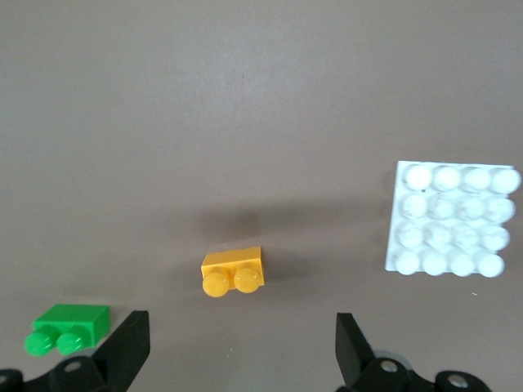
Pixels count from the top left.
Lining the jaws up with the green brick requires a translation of 191mm to the left and 87mm down.
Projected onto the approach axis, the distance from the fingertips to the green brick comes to 157mm.
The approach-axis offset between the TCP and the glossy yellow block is 159mm.
